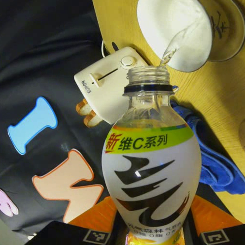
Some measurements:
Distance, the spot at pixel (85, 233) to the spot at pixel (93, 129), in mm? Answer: Around 625 mm, point to point.
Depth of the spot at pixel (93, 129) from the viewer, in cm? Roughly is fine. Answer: I'd say 69 cm.
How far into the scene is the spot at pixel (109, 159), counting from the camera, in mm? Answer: 96 mm or so.
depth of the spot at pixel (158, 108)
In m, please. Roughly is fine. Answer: It's 0.10 m away.
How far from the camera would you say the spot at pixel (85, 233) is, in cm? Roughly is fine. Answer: Approximately 8 cm.
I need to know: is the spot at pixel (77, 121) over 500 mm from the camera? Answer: Yep.
